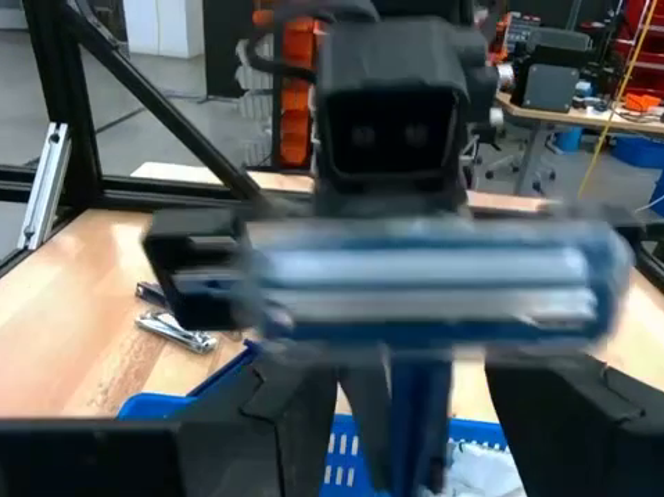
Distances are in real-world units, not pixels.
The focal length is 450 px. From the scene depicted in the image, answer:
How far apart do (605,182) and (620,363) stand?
11.111ft

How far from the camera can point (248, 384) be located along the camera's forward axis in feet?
0.23

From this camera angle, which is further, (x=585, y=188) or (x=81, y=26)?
(x=585, y=188)

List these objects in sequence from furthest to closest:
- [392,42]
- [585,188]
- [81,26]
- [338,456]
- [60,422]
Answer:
[585,188] > [81,26] > [338,456] > [392,42] > [60,422]

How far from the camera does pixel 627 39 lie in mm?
3371

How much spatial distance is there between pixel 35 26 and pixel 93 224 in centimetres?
21.6

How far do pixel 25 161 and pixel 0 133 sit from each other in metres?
0.56

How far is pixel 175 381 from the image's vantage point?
0.35 metres

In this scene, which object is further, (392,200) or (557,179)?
(557,179)

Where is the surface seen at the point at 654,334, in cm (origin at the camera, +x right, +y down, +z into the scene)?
(33.4, 8.9, 43.5)

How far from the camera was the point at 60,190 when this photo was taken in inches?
21.19

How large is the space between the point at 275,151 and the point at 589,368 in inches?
99.75

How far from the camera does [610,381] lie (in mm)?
65

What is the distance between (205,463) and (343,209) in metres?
0.13

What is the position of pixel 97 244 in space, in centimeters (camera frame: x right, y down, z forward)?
(-26.1, -0.5, 51.8)

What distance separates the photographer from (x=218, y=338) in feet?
1.29

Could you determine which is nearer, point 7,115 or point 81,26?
point 81,26

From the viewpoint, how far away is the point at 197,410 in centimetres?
6.2

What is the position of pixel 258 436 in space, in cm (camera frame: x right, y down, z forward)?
(-0.9, 2.2, 5.3)

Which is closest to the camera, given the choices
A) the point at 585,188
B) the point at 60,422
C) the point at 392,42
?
the point at 60,422

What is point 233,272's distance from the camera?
17.9 cm

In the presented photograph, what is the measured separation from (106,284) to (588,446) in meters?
0.47

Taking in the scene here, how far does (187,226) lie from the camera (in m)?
0.17
